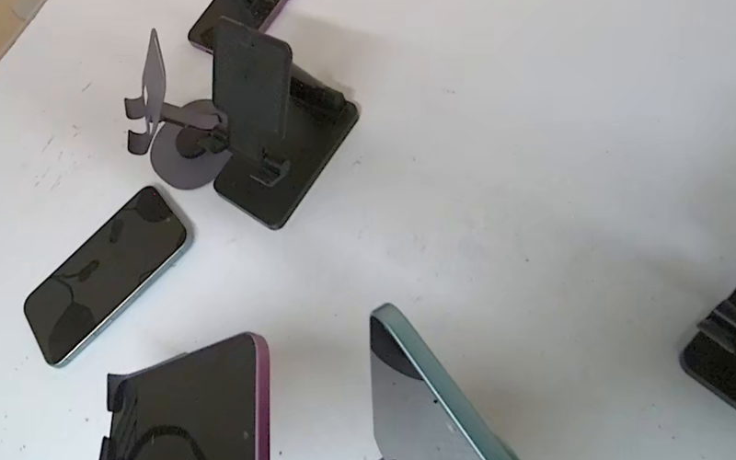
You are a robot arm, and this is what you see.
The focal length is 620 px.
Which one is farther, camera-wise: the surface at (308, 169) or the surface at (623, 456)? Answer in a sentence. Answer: Given the surface at (308, 169) and the surface at (623, 456), the farther one from the lens is the surface at (308, 169).
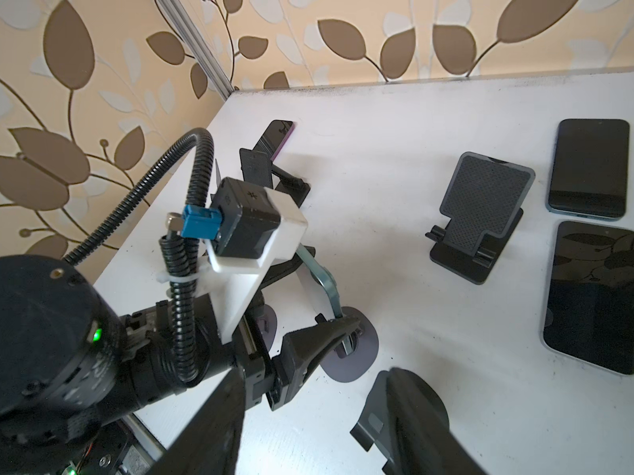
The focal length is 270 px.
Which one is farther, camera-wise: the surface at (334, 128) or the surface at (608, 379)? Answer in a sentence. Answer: Given the surface at (334, 128) and the surface at (608, 379), the farther one from the lens is the surface at (334, 128).
